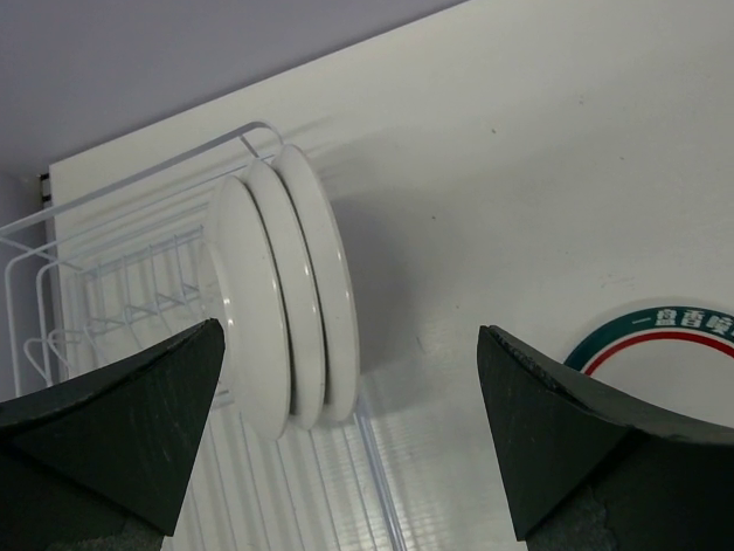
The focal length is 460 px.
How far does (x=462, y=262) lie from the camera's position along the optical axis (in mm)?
410

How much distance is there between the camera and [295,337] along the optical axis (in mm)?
267

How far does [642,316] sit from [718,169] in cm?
14.5

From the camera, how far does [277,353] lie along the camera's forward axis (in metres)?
0.268

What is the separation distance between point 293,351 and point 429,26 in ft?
1.233

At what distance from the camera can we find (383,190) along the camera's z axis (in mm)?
443

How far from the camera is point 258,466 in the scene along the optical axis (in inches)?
16.42

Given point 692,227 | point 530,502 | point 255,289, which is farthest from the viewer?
point 692,227

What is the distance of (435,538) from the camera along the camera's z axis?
0.373 metres

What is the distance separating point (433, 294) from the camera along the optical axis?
412mm

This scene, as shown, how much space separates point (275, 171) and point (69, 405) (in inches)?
9.07

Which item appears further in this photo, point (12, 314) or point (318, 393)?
point (12, 314)

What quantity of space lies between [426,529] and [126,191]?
18.24 inches

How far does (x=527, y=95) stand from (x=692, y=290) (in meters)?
0.222

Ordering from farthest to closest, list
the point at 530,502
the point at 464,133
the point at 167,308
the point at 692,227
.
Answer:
the point at 167,308 → the point at 464,133 → the point at 692,227 → the point at 530,502

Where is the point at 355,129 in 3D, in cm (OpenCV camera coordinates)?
(-1.1, -14.8, 46.3)

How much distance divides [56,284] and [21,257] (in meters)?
0.055

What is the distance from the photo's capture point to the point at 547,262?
1.287 ft

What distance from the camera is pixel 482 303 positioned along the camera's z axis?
39.9 cm

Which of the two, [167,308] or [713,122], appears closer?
[713,122]

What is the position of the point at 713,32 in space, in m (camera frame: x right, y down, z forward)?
(0.305, -0.214, 0.400)

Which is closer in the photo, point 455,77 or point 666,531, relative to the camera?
point 666,531

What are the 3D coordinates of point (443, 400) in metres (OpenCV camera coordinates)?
(0.066, 0.108, 0.393)
